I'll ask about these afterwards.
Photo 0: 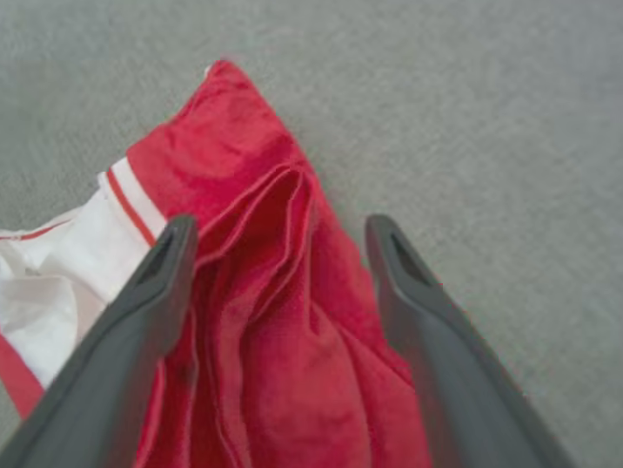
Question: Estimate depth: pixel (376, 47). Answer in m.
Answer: 0.204 m.

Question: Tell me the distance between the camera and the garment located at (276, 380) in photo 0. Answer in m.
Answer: 0.139 m.

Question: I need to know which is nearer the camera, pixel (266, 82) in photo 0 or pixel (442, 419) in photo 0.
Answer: Pixel (442, 419) in photo 0.

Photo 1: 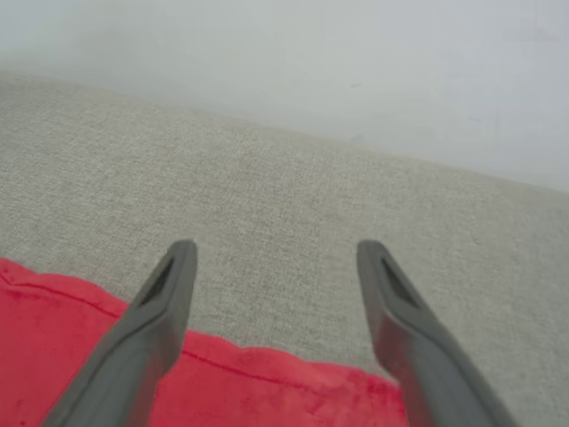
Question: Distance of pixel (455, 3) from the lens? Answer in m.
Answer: 0.399 m.

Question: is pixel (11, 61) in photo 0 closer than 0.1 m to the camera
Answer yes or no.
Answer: No.

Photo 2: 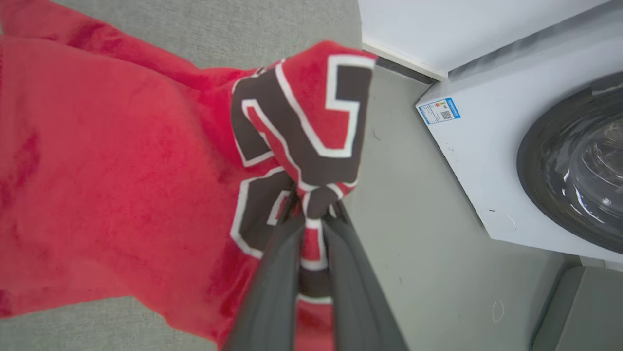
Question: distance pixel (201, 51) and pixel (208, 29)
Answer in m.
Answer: 0.020 m.

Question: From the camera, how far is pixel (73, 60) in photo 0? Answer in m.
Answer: 0.222 m.

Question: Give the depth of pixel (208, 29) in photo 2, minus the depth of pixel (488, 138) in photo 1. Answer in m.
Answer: -0.289 m.

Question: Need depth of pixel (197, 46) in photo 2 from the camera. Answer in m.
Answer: 0.175 m.

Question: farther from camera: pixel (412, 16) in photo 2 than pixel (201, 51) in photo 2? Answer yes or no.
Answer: Yes.

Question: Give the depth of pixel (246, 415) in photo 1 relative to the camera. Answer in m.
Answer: 0.154 m.

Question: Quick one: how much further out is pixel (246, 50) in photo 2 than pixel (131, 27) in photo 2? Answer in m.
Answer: 0.036 m.

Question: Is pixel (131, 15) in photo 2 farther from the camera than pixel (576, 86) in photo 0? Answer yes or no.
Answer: No.

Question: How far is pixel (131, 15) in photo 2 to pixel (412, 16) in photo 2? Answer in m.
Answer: 0.553 m.

